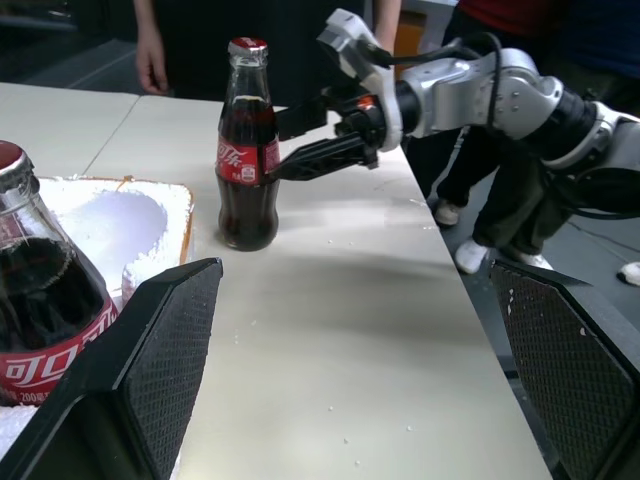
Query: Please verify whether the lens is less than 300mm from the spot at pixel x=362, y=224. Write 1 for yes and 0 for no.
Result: 0
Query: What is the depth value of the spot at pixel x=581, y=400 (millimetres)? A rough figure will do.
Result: About 68mm.
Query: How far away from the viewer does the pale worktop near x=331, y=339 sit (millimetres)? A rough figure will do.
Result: About 307mm.
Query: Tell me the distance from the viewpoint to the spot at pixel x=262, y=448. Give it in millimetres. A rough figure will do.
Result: About 239mm.
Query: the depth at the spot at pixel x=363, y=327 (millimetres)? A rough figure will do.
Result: About 320mm.
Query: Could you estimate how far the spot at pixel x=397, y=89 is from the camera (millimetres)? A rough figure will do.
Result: About 321mm.
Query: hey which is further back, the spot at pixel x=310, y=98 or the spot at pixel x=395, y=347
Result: The spot at pixel x=310, y=98.
